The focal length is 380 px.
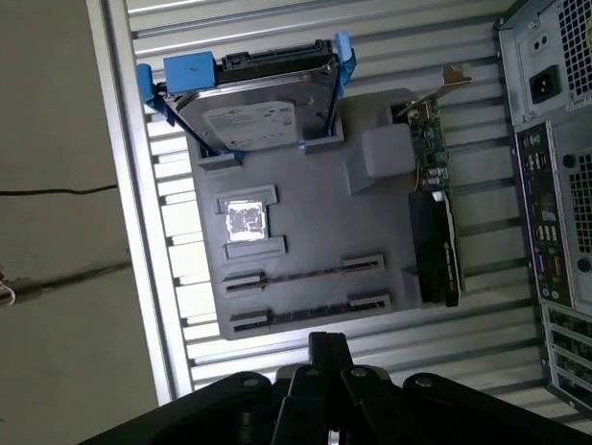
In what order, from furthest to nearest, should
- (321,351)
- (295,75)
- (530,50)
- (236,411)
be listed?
(530,50) → (295,75) → (321,351) → (236,411)

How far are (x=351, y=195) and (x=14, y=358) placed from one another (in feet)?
4.328

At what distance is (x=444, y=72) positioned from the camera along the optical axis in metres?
0.236

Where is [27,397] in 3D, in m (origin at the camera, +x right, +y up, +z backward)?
(-0.842, -0.547, -1.178)

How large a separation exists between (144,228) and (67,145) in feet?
3.241

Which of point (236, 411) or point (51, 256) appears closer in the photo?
point (236, 411)

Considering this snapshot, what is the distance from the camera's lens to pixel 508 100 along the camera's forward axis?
0.359 m

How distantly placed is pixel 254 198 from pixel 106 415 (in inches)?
46.49

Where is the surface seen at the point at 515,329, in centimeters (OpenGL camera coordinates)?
(21.3, -10.3, -36.1)

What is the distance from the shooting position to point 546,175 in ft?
1.034

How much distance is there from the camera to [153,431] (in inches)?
3.25

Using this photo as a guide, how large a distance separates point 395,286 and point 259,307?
12.9 centimetres

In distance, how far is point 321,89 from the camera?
0.755ft

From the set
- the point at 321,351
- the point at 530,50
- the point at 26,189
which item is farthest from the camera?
the point at 26,189

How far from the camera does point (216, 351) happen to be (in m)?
0.364

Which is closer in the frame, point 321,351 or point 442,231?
point 321,351

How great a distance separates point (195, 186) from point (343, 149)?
0.468 ft

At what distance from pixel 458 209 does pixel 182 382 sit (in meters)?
0.314

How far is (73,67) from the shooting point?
45.11 inches

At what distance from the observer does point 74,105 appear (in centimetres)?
114.9

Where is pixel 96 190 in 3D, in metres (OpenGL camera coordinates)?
(-0.607, 0.096, -1.154)

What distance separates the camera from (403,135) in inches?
8.53

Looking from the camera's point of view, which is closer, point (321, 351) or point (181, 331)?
point (321, 351)
